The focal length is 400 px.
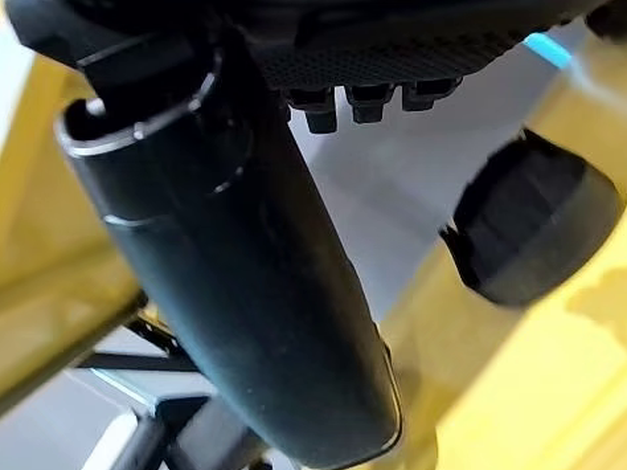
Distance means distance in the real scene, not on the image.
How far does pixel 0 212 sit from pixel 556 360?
377mm

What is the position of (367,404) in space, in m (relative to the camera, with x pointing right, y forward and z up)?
(0.011, 0.085, -0.036)

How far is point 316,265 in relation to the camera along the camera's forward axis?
0.225 feet

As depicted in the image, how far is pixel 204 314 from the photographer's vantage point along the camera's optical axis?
0.068 meters

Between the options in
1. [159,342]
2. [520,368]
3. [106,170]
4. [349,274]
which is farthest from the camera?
[159,342]

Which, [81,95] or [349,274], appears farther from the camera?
[81,95]

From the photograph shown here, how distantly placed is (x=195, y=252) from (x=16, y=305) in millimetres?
401

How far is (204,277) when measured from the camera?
0.064 m

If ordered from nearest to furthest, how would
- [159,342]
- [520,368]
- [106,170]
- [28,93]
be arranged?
[106,170]
[28,93]
[520,368]
[159,342]

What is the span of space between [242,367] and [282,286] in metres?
0.019

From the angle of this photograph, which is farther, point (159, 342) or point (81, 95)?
point (159, 342)

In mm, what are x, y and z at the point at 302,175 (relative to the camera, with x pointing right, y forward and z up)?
(-2, 65, 10)

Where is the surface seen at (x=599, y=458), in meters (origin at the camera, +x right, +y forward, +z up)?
(0.154, 0.212, -0.120)

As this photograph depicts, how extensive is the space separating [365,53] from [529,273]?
29.3 cm

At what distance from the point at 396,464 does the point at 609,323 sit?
0.259 metres

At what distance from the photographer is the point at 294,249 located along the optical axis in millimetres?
65

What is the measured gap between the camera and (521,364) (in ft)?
0.997

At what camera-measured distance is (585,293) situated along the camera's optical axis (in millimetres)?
281

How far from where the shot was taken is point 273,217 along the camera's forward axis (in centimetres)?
6.1

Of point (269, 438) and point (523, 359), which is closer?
point (269, 438)

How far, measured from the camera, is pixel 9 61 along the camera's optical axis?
0.224 m

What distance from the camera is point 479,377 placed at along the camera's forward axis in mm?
346

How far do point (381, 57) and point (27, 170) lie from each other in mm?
273
